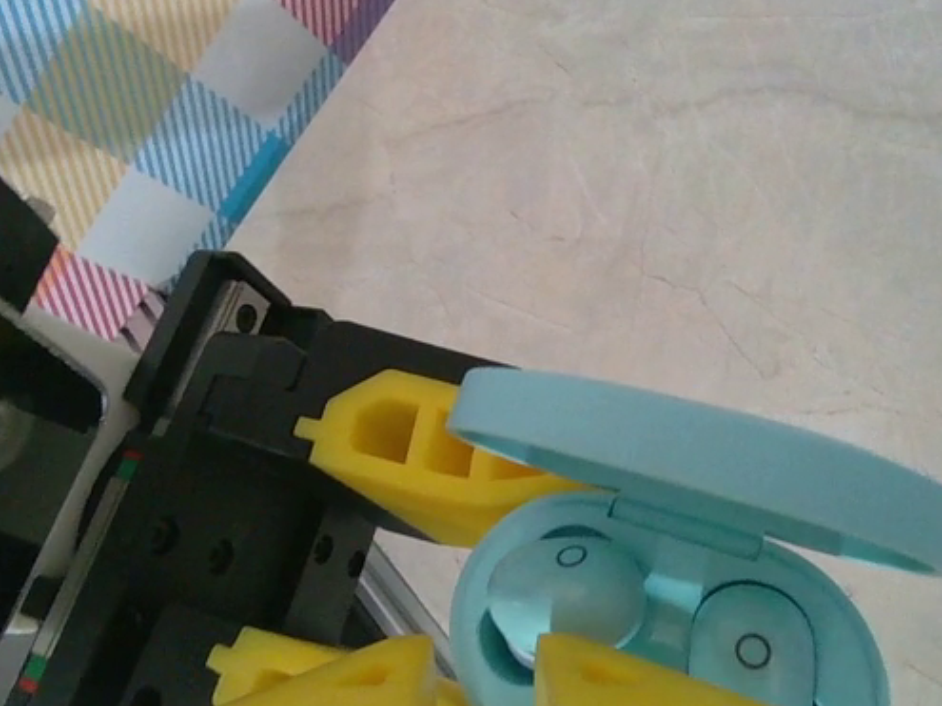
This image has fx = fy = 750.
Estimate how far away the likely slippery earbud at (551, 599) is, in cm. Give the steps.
Actual size: about 2.2 cm
Edges: (492, 614), (643, 577)
Size in pixels = sqrt((643 - 492)^2 + (614 - 577)^2) = 155 px
Distance = focal length * actual size / size in pixels = 750 * 2.2 / 155 = 10.6 cm
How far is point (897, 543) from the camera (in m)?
0.07
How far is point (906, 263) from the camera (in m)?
0.34
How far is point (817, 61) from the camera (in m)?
0.39
